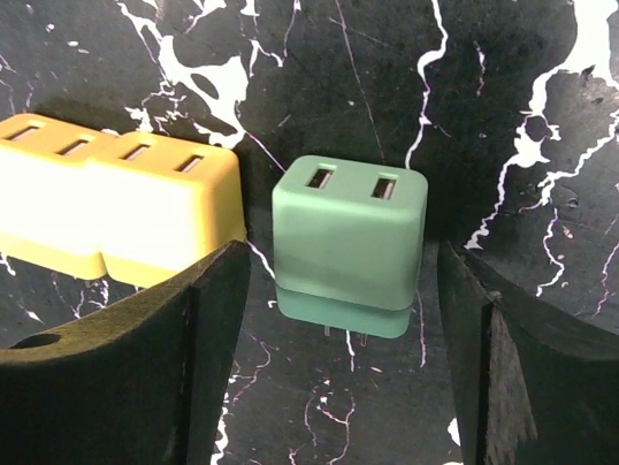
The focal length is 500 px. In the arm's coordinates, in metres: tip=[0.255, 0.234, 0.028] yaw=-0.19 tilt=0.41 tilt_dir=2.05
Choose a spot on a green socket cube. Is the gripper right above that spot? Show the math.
Green socket cube: at (346, 205)
Where the gripper would land: (340, 252)
Offset right in the picture ≈ 0.005 m
Offset up in the picture ≈ 0.023 m
Picture right, in the arm's axes = (cos(yaw), sin(yaw)) = (cos(-0.19), sin(-0.19)) = (0.982, -0.189)
Picture up, in the arm's axes = (-sin(yaw), cos(yaw)) = (0.189, 0.982)
Move = offset right × picture right + offset up × picture up = 0.005 × (0.982, -0.189) + 0.023 × (0.189, 0.982) = (0.009, 0.022) m
Target = tip + move = (0.255, 0.234) + (0.009, 0.022) = (0.264, 0.256) m
Distance to move = √(0.009² + 0.022²) = 0.024 m
Lined up (within 0.02 m)? 0.024 ≥ 0.02, so no
